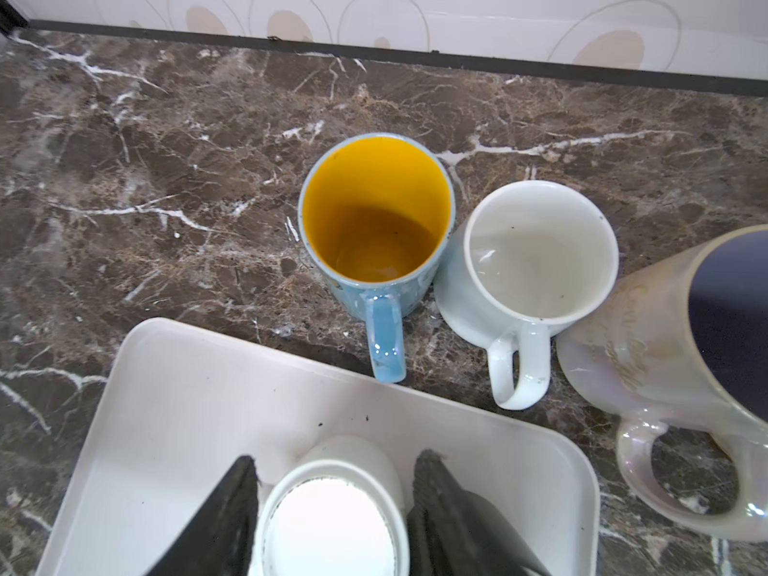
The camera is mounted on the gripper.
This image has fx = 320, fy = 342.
Measured at the fingertips, my distance to the mug at [685, 352] is 6.2 inches.
